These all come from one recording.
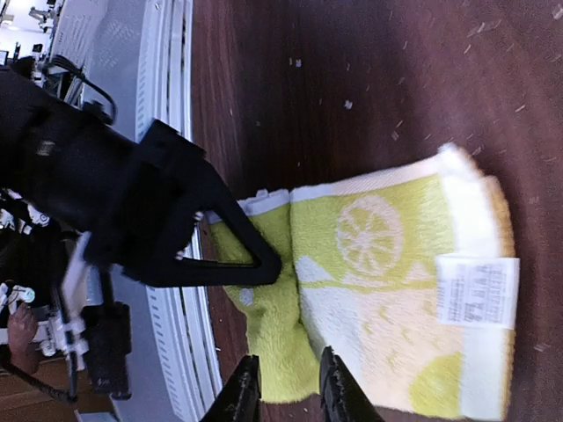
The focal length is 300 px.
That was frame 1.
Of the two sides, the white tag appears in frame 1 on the right.
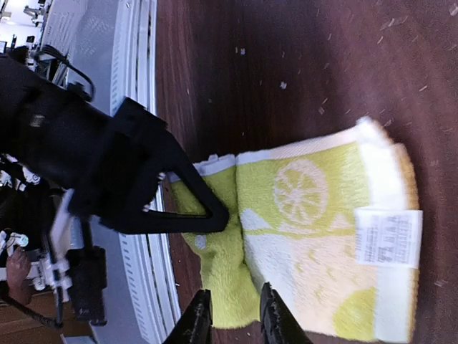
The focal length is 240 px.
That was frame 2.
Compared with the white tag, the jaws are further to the left in the image.
